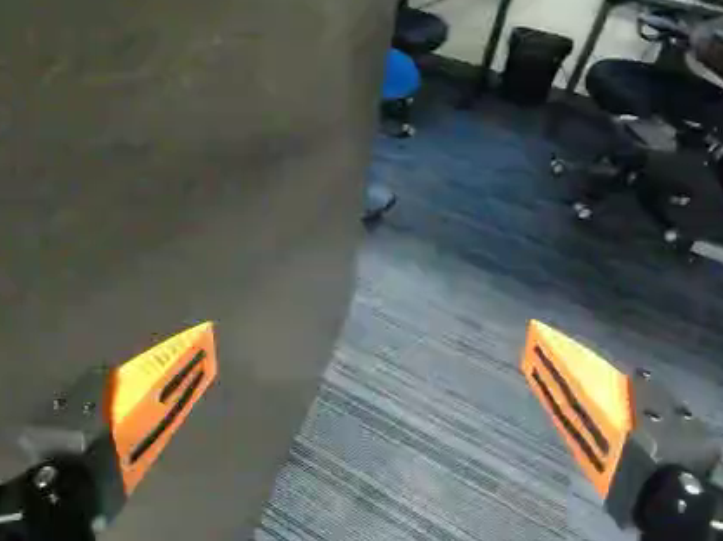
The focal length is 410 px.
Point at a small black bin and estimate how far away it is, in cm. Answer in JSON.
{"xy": [540, 52], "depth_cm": 250.8}
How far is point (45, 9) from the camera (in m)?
0.147
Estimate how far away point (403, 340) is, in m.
1.205
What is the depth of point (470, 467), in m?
0.959
